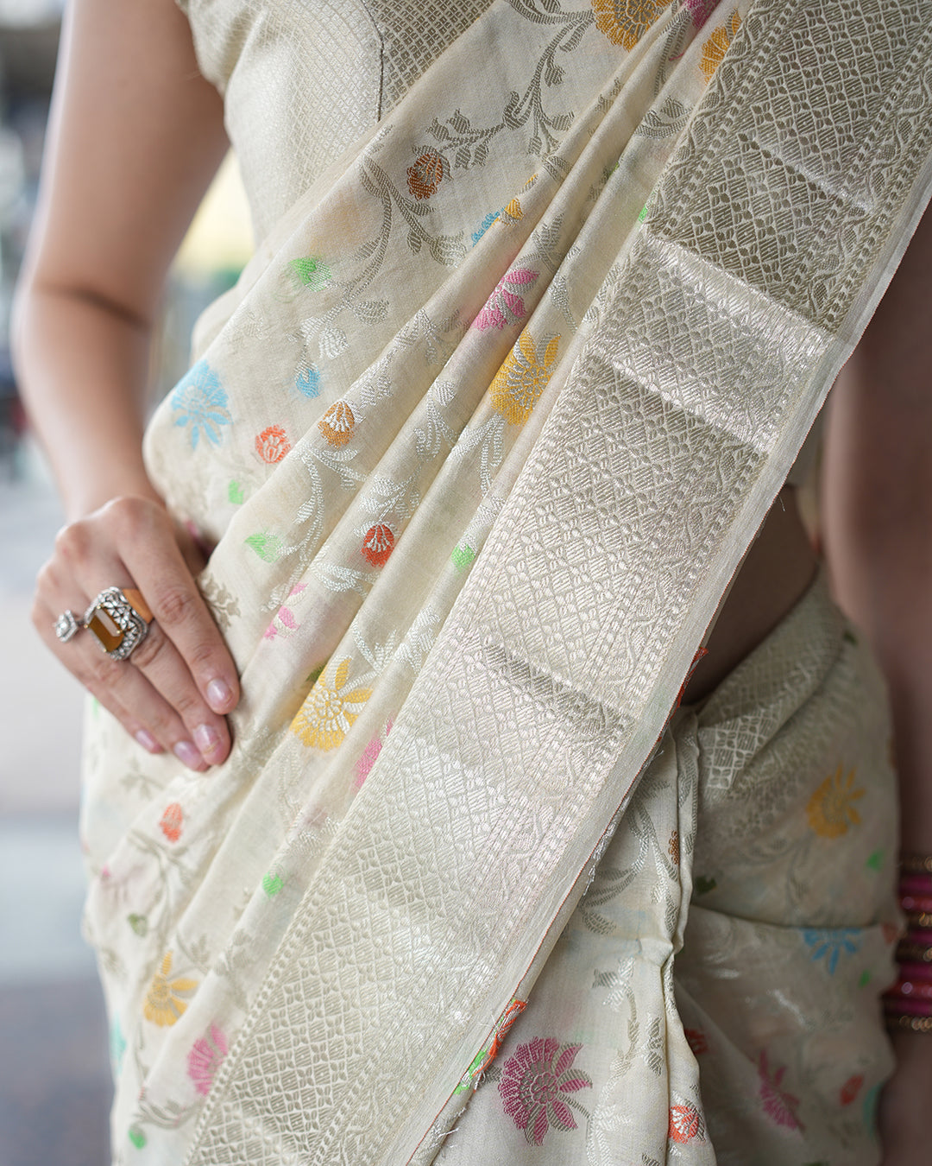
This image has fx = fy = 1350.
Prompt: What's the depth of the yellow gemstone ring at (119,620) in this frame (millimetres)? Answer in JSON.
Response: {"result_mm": 635}

